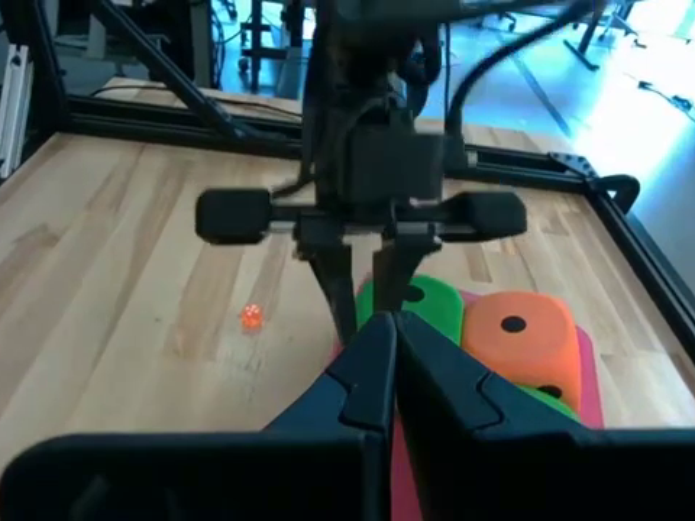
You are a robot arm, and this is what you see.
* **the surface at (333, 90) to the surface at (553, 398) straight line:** 23 centimeters
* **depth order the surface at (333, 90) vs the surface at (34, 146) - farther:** The surface at (34, 146)
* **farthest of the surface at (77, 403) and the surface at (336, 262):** The surface at (77, 403)
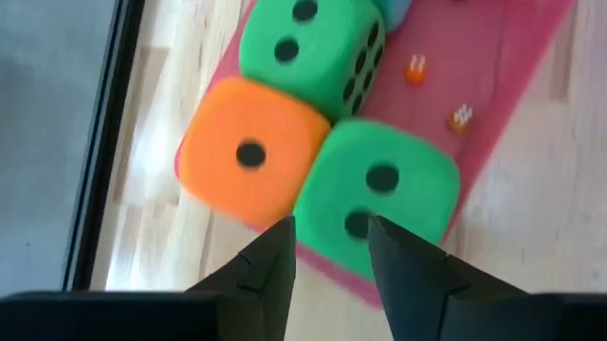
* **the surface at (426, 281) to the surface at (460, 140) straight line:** 19 centimeters
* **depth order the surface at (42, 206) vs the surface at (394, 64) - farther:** The surface at (42, 206)
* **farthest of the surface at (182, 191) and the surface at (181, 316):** The surface at (182, 191)
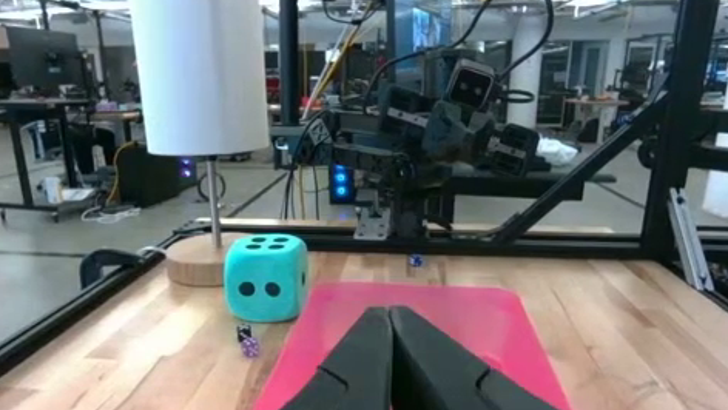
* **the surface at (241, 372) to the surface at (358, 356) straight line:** 40 centimeters
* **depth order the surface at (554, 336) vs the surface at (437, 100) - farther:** The surface at (437, 100)
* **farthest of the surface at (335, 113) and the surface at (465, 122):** The surface at (335, 113)
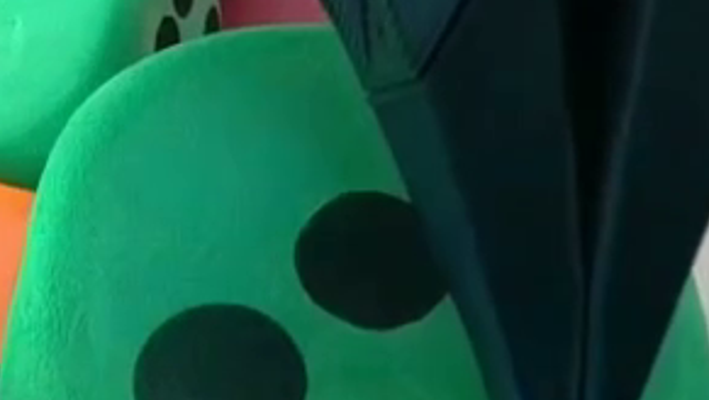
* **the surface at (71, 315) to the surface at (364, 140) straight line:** 4 centimeters
